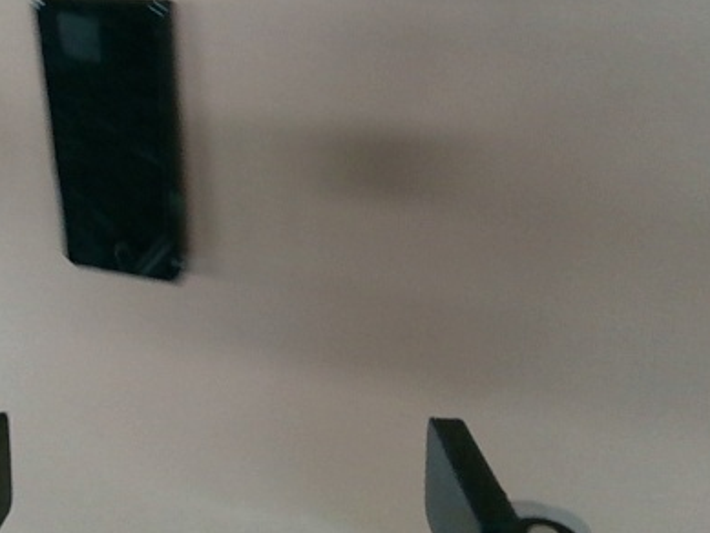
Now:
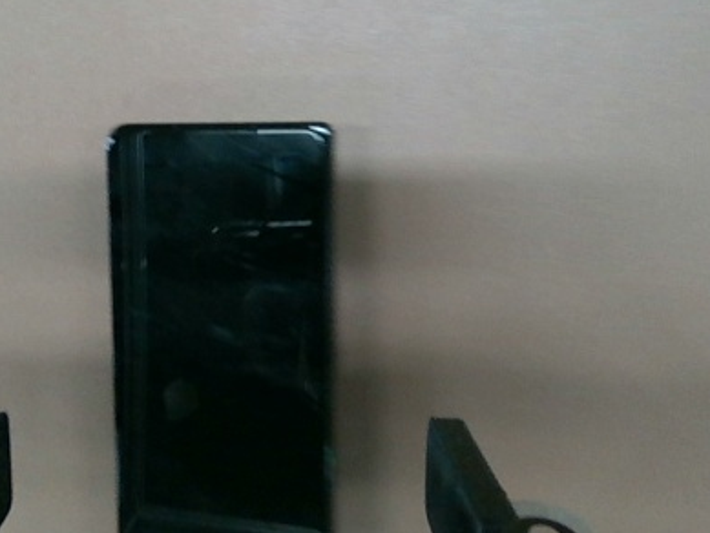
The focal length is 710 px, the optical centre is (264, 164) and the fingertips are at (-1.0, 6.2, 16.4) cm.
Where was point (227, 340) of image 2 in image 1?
[110, 130]
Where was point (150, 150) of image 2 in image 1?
[59, 12]
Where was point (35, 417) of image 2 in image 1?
[14, 168]
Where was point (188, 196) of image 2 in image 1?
[83, 42]
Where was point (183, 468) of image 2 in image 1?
[93, 200]
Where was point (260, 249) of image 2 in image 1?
[126, 78]
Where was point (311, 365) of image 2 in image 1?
[156, 148]
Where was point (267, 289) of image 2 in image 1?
[131, 102]
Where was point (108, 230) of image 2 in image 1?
[42, 59]
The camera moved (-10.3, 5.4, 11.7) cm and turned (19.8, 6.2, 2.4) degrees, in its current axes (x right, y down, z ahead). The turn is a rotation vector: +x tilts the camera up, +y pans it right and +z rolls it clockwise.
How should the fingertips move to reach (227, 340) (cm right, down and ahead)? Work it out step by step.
Same point in image 1: (110, 130)
Lens distortion: small
Corrected for the turn = (110, 130) rotated by (-19.8, -6.2, -2.4) degrees = (21, 394)
Shift in x = 21 - 227 = -206 px
Pixels from centre = 21 - 264 = -243 px
Depth = (focal length · move right - pixels from centre · move ahead) / shift = (710 · (-10.3) - (-243) · 11.7) / (-206) = (-7313 - (-2843.1)) / (-206) = -4469.9 / (-206) = 21.7 cm
Right of the camera = (x - centre x) · depth / focal length = (227 - 264) · 21.7 / 710 = -1.1 cm
Down from the camera = (y - centre y) · depth / focal length = (340 - 164) · 21.7 / 710 = 5.4 cm
From the fingertips = (right, down, depth) - fingertips = (-1.1, 5.4, 21.7) - (-1.0, 6.2, 16.4) = (-0.1, -0.8, 5.3) cm
Between the fingers? no
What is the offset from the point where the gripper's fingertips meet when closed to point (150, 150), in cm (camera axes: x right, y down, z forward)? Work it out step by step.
Same point in image 1: (59, 12)
Lens distortion: small
Corrected for the turn = (59, 12) rotated by (-19.8, -6.2, -2.4) degrees = (-26, 270)
Shift in x = -26 - 150 = -176 px
Pixels from centre = -26 - 264 = -290 px
Depth = (focal length · move right - pixels from centre · move ahead) / shift = (710 · (-10.3) - (-290) · 11.7) / (-176) = (-7313 - (-3393)) / (-176) = -3920 / (-176) = 22.3 cm
Right of the camera = (x - centre x) · depth / focal length = (150 - 264) · 22.3 / 710 = -3.6 cm
Down from the camera = (y - centre y) · depth / focal length = (150 - 164) · 22.3 / 710 = -0.4 cm
From the fingertips = (right, down, depth) - fingertips = (-3.6, -0.4, 22.3) - (-1.0, 6.2, 16.4) = (-2.6, -6.6, 5.9) cm
Between the fingers? no
